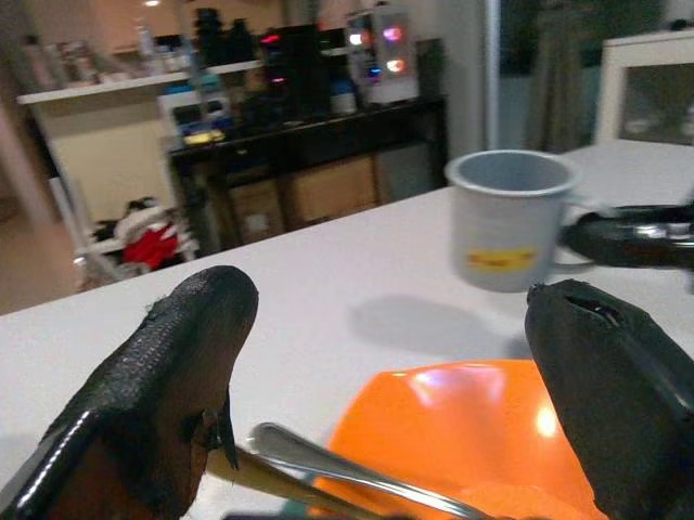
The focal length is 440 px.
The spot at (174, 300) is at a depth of 8cm.
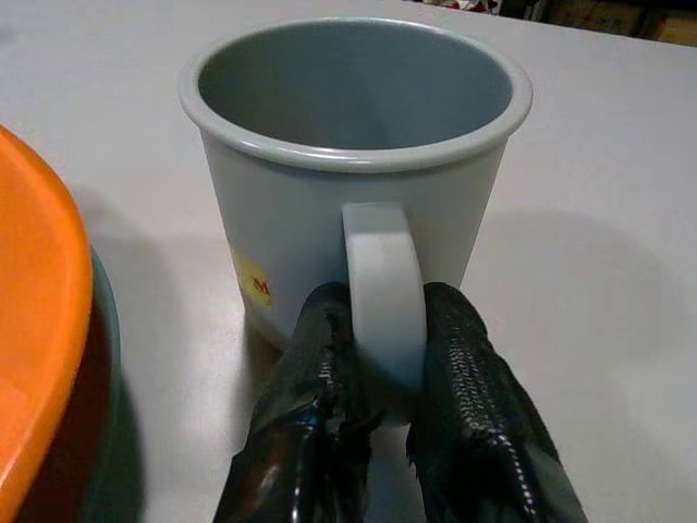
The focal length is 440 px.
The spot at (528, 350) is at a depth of 15cm.
